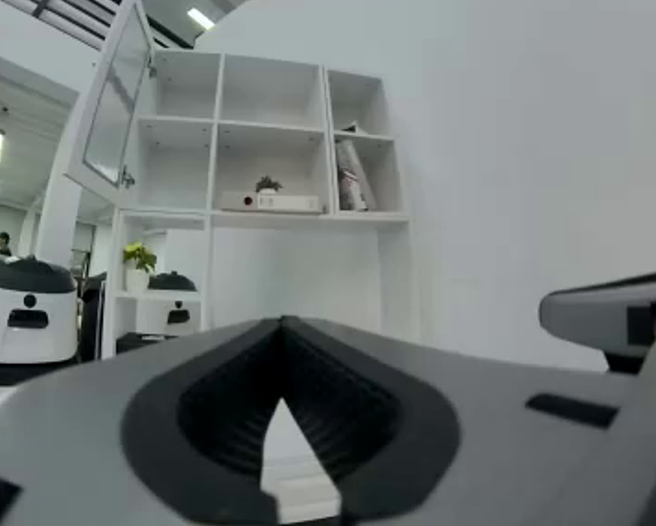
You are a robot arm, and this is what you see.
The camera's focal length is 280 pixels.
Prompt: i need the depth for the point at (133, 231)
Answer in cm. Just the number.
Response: 77.5

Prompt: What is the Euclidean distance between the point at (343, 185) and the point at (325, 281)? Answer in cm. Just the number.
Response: 59.2

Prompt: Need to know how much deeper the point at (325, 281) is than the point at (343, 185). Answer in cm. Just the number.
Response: 46.1

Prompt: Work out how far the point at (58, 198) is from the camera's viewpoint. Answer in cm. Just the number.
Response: 130.9

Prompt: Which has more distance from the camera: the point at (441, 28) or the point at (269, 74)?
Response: point at (441, 28)

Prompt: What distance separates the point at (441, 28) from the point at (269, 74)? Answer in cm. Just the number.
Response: 101.3

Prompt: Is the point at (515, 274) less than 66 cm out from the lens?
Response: No.

